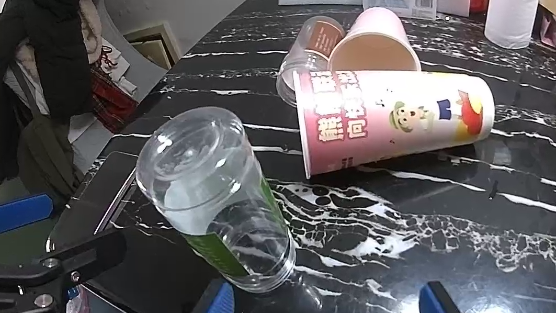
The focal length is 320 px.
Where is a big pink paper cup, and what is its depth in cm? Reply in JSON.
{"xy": [390, 120], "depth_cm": 22.7}
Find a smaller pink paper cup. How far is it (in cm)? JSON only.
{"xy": [377, 44], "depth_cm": 26.7}
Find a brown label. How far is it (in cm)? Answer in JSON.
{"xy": [325, 38], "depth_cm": 32.4}
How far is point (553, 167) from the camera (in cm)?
25.5
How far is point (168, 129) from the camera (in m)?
0.146
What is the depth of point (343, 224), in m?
0.253
